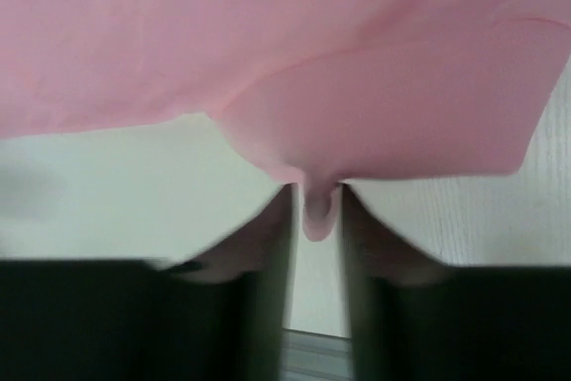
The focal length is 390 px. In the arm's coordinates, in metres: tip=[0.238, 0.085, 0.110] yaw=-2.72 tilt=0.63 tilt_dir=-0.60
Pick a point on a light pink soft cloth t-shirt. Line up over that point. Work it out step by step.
Light pink soft cloth t-shirt: pixel (327, 24)
Spot straight below the gripper: (374, 122)
Offset right in the image ~ -0.030 m
Offset up in the image ~ 0.057 m
Image right, in the arm's axes = (cos(yaw), sin(yaw)) = (cos(-2.72), sin(-2.72)) = (-0.912, -0.409)
Image up, in the arm's axes = (-sin(yaw), cos(yaw)) = (0.409, -0.912)
Move = offset right * image right + offset up * image up = -0.030 * (-0.912, -0.409) + 0.057 * (0.409, -0.912) = (0.051, -0.040) m
Goal = tip + move = (0.238, 0.085) + (0.051, -0.040) = (0.289, 0.045) m
Distance to move = sqrt(0.051**2 + (-0.040)**2) = 0.065 m
Lined up to begin with (within 0.02 m)? 0.065 >= 0.02, so no
